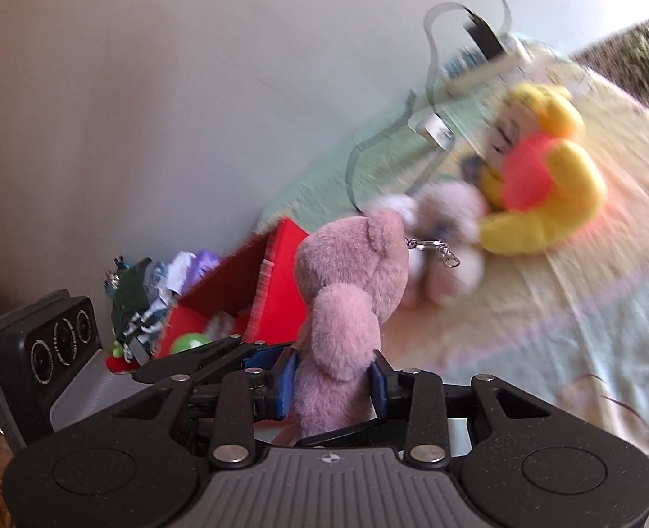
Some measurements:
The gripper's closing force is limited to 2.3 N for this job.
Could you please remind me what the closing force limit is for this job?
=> 2.3 N
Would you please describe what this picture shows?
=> A black gripper holds a fuzzy pink plush toy above a pastel cloth, with other soft toys, an open red box and some cables in the background.
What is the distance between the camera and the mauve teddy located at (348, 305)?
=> 127 mm.
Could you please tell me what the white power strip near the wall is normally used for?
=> Powering several electrical devices
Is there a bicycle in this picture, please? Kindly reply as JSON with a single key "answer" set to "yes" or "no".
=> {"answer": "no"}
